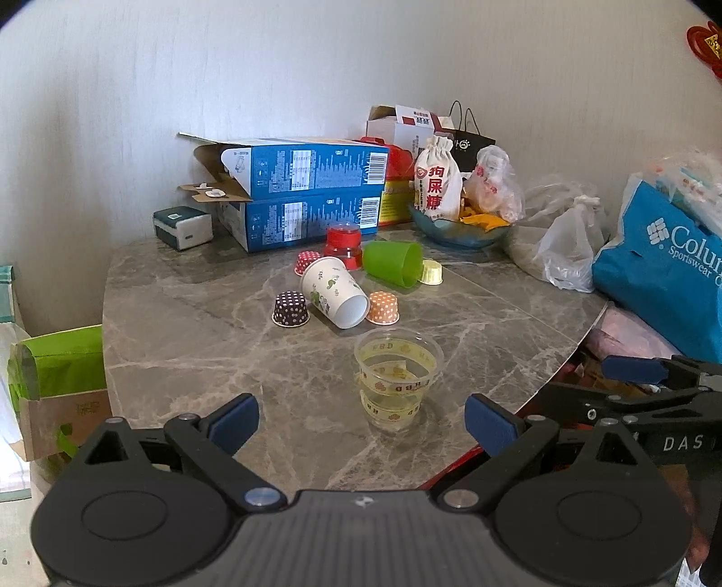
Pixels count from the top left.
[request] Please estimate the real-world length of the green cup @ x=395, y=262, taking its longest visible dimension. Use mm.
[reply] 99
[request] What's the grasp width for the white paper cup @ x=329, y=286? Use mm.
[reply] 60
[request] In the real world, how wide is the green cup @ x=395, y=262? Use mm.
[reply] 66
